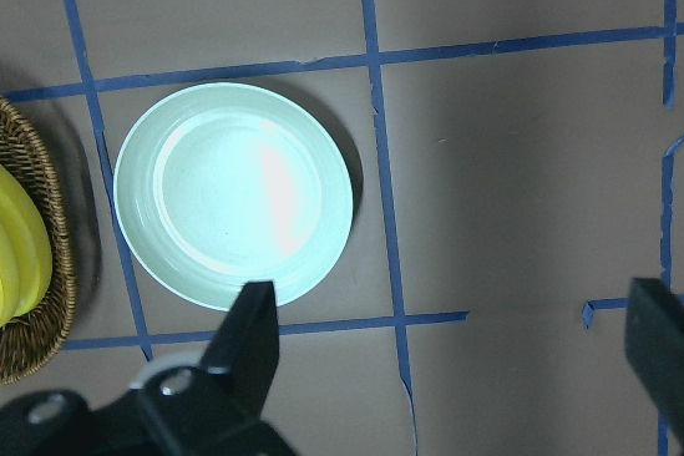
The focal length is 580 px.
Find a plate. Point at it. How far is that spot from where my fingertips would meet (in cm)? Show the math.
Where the fingertips would meet: pixel (450, 296), depth ≈ 15.9 cm
Plate: pixel (233, 185), depth ≈ 49.5 cm
Forward = object depth - fingertip depth = 49.5 - 15.9 = 33.6 cm
Right of the fingertips ≈ -16.0 cm
Down from the fingertips ≈ -1.3 cm
Total distance = √(forward² + right² + down²) = √(33.6² + (-16.0)² + (-1.3)²) = 37.2 cm
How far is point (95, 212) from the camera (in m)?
0.51
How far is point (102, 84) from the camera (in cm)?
48.4
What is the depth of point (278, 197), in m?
0.50
